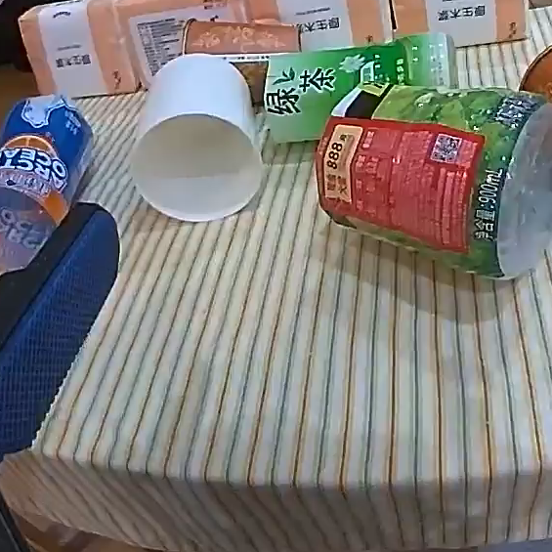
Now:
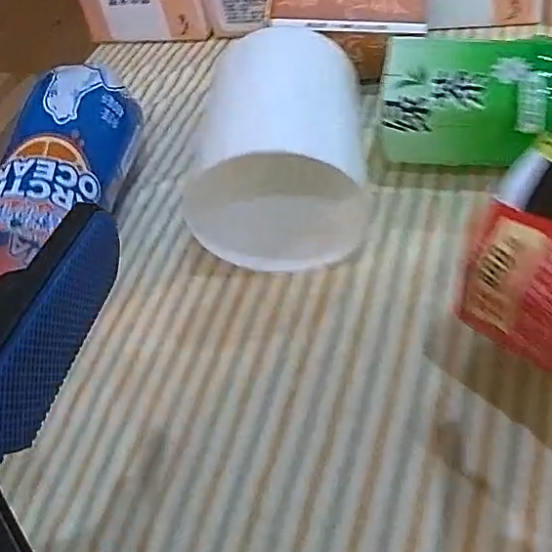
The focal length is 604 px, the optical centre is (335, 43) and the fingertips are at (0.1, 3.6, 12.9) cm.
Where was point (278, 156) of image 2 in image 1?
[198, 120]
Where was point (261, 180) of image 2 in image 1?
[187, 160]
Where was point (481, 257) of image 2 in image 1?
[326, 153]
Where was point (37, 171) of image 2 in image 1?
[22, 155]
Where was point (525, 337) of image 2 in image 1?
[361, 200]
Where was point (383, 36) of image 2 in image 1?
[267, 61]
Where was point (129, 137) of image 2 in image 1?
[85, 145]
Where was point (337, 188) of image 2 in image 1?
[238, 160]
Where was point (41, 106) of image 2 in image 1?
[20, 117]
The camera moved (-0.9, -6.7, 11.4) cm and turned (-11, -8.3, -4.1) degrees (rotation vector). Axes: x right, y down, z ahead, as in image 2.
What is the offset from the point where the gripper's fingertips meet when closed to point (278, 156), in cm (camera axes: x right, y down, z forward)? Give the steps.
Match in image 1: (198, 120)
Lens distortion: small
Corrected for the turn = (198, 120) rotated by (11, 8.3, 4.1) degrees = (287, -4)
Disparity in y = -4 - 156 = -160 px
Pixels from centre = -4 - 43 = -47 px
Depth = (focal length * move down - pixels from centre * move ahead) / disparity = (604 * (-6.7) - (-47) * 11.4) / (-160) = (-4046.8 - (-535.8)) / (-160) = -3511 / (-160) = 21.9 cm
Right of the camera = (x - centre x) * depth / focal length = (278 - 335) * 21.9 / 604 = -2.1 cm
Down from the camera = (y - centre y) * depth / focal length = (156 - 43) * 21.9 / 604 = 4.1 cm
Offset = (right, down, depth) - fingertips = (-2.1, 4.1, 21.9) - (0.1, 3.6, 12.9) = (-2.2, 0.5, 9.0) cm
Would the fingertips close on that exact spot? no
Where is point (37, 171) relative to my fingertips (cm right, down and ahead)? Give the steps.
Match in image 1: (22, 155)
Lens distortion: large, but it has little effect on this depth
Corrected for the turn = (22, 155) rotated by (11, 8.3, 4.1) degrees = (127, 17)
Disparity in y = 17 - 171 = -154 px
Pixels from centre = 17 - 43 = -26 px
Depth = (focal length * move down - pixels from centre * move ahead) / disparity = (604 * (-6.7) - (-26) * 11.4) / (-154) = (-4046.8 - (-296.4)) / (-154) = -3750.4 / (-154) = 24.4 cm
Right of the camera ≈ -13.4 cm
Down from the camera ≈ 5.8 cm
Offset = (right, down, depth) - fingertips = (-13.4, 5.8, 24.4) - (0.1, 3.6, 12.9) = (-13.5, 2.2, 11.5) cm
Would the fingertips close on that exact spot? no
